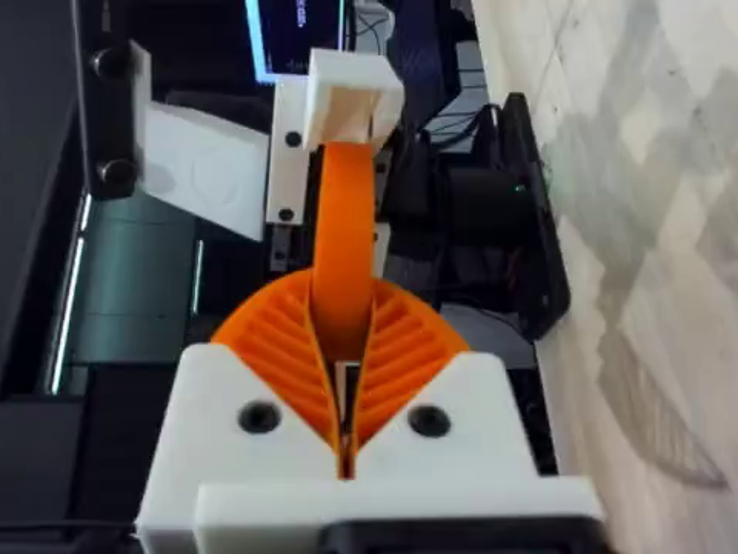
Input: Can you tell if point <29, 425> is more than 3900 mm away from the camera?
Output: No.
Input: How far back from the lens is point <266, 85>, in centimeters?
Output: About 208.5 cm from the camera.
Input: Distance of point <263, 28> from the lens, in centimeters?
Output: About 182.0 cm.
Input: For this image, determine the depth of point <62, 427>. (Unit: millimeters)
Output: Roughly 2050 mm from the viewpoint.
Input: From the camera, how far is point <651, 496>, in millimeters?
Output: Maybe 296 mm.
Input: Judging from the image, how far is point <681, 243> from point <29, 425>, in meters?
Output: Best guess: 2.337 m.
